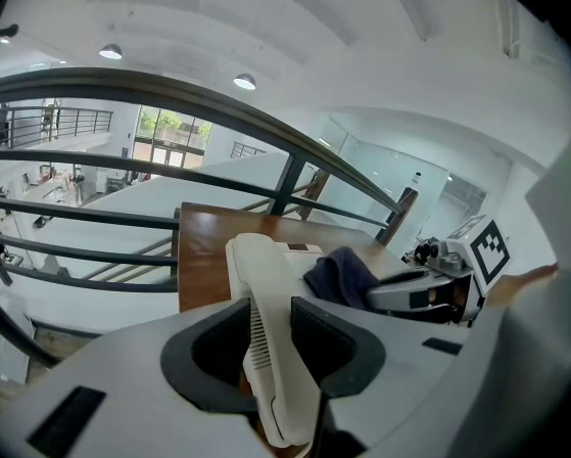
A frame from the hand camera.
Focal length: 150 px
The handset near (253, 271) lies at roughly 5 inches from the camera.
From the camera, pixel (293, 110) is more distant than pixel (239, 225) by 143 inches.
The additional distance from the camera to pixel (344, 133), beyond pixel (231, 231), is 162 inches.
Pixel (315, 124) has a depth from the camera of 155 inches.
Measured point to point, the handset near (253, 271) and pixel (231, 231) are 8 inches apart.
Measured from the camera, pixel (203, 319) is 3 inches away.
